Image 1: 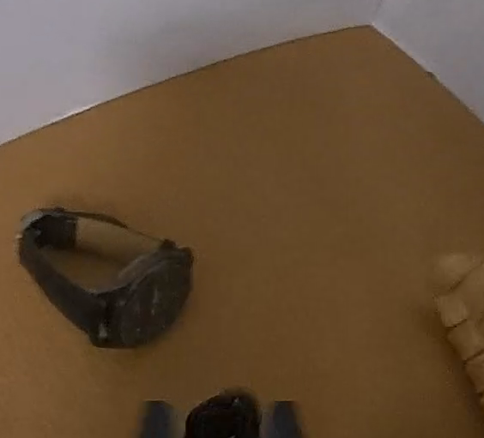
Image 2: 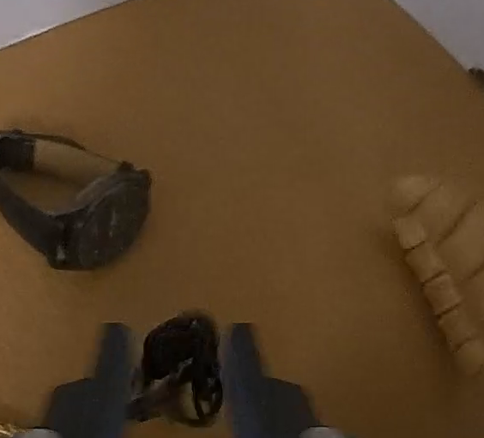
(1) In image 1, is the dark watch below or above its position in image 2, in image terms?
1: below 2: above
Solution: 1
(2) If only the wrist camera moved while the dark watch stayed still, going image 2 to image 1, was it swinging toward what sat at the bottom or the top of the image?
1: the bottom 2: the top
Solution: 2
